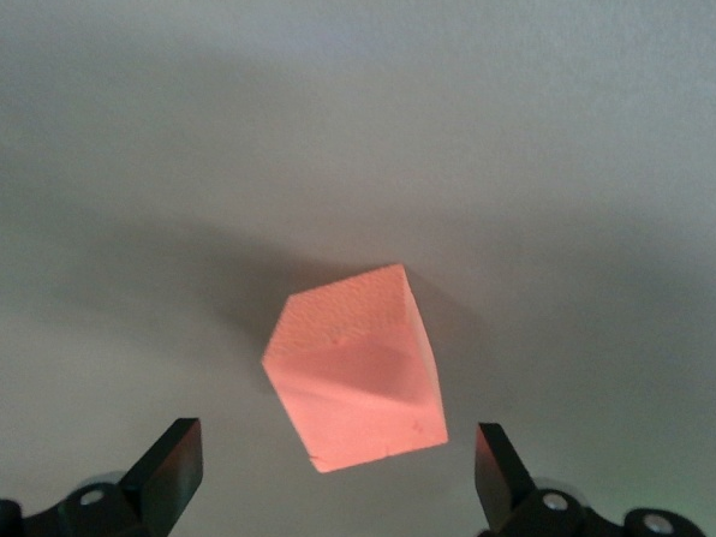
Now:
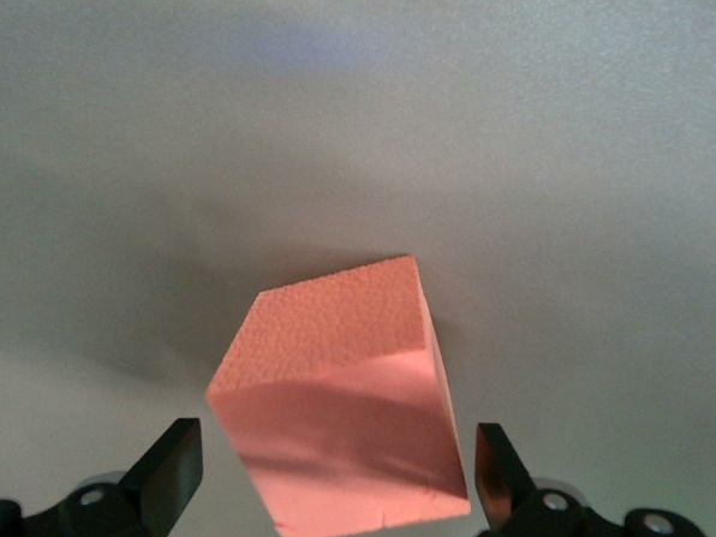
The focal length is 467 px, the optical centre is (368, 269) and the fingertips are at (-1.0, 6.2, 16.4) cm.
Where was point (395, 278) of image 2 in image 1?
[389, 280]
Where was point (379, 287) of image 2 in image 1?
[376, 287]
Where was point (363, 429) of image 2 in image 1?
[369, 382]
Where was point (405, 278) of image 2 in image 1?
[396, 279]
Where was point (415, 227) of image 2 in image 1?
[402, 243]
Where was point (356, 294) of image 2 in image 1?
[360, 293]
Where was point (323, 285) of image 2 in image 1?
[337, 287]
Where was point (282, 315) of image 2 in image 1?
[308, 309]
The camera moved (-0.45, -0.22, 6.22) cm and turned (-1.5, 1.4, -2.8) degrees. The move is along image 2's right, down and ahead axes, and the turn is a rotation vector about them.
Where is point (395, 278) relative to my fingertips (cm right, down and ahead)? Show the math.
Same point in image 1: (389, 280)
Lens distortion: small
With the camera's turn undone = (389, 280) rotated by (1.5, -1.4, 2.8) degrees = (377, 269)
Shift in x = 377 − 395 = -18 px
Pixels from centre = 377 − 368 = 9 px
Depth = (focal length × move right − pixels from centre × move ahead) ÷ shift = (467 × (-0.45) − 9 × 6.22) ÷ (-18) = (-210.15 − 55.98) ÷ (-18) = -266.13 ÷ (-18) = 14.8 cm
Right of the camera = (x − centre x) × depth ÷ focal length = (395 − 368) × 14.8 ÷ 467 = 0.9 cm
Down from the camera = (y − centre y) × depth ÷ focal length = (278 − 269) × 14.8 ÷ 467 = 0.3 cm
Offset = (right, down, depth) − fingertips = (0.9, 0.3, 14.8) − (-1.0, 6.2, 16.4) = (1.9, -5.9, -1.6) cm
Between the fingers? no
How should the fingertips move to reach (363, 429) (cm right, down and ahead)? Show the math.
Same point in image 1: (369, 382)
Lens distortion: small
With the camera's turn undone = (369, 382) rotated by (1.5, -1.4, 2.8) degrees = (352, 369)
Shift in y = 369 − 429 = -60 px
Pixels from centre = 369 − 269 = 100 px
Depth = (focal length × move down − pixels from centre × move ahead) ÷ shift = (467 × (-0.22) − 100 × 6.22) ÷ (-60) = (-102.74 − 622) ÷ (-60) = -724.74 ÷ (-60) = 12.1 cm
Right of the camera = (x − centre x) × depth ÷ focal length = (363 − 368) × 12.1 ÷ 467 = -0.1 cm
Down from the camera = (y − centre y) × depth ÷ focal length = (429 − 269) × 12.1 ÷ 467 = 4.1 cm
Offset = (right, down, depth) − fingertips = (-0.1, 4.1, 12.1) − (-1.0, 6.2, 16.4) = (0.9, -2.1, -4.3) cm
Between the fingers? no
